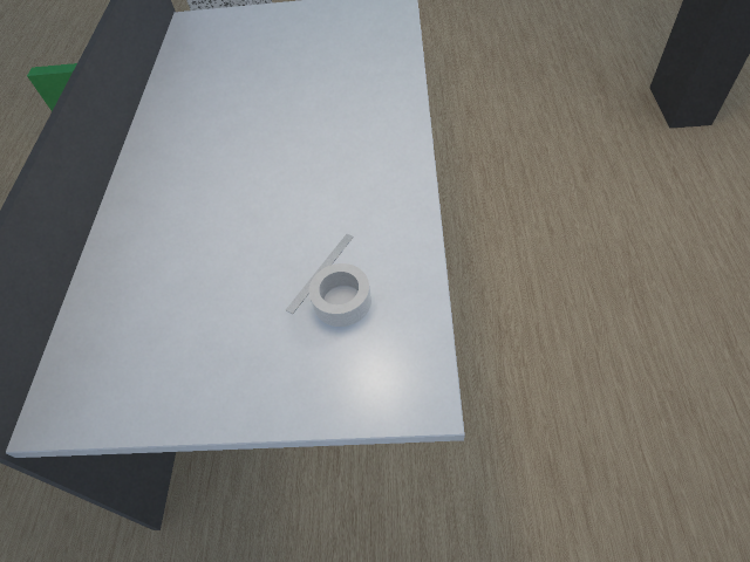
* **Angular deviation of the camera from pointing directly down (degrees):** 35
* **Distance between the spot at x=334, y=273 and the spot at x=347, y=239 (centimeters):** 12.6
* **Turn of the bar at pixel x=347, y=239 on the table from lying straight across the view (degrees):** 58
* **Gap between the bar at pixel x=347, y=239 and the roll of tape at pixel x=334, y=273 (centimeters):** 1.2
